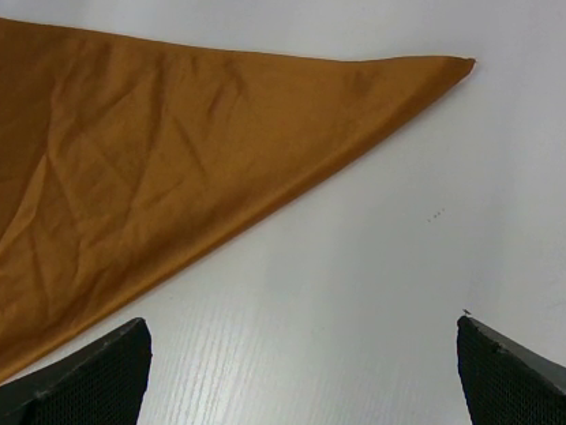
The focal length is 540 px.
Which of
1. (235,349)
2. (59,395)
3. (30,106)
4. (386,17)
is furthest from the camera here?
(30,106)

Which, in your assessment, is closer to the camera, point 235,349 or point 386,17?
point 235,349

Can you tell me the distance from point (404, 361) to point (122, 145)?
27.8 centimetres

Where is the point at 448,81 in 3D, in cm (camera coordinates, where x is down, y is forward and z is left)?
(-9.3, 38.1, -11.8)

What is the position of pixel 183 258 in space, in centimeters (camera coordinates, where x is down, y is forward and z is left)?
(3.4, 39.9, 7.3)

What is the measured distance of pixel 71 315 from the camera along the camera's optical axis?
40.9 centimetres

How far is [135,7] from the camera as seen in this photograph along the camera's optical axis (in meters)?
0.476

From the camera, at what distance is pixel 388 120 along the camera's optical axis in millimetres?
385

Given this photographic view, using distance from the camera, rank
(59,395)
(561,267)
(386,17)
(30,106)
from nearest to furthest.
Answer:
(59,395), (561,267), (386,17), (30,106)

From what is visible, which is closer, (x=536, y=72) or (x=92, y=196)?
(x=536, y=72)

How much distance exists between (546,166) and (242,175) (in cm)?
21.6

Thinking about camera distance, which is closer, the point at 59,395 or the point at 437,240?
the point at 59,395

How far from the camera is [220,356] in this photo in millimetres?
376

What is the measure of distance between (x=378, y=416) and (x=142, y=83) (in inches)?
12.55

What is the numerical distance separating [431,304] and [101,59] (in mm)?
338

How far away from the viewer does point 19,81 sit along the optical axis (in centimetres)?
48.3

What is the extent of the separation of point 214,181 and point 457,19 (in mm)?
220

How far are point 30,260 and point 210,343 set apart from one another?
167mm

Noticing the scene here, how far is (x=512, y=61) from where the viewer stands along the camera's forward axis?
0.384m

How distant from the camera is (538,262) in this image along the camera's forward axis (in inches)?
13.51

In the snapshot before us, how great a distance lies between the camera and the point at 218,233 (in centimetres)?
39.7

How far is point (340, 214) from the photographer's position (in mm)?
383

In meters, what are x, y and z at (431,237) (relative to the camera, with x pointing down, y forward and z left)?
(0.018, 0.364, -0.103)
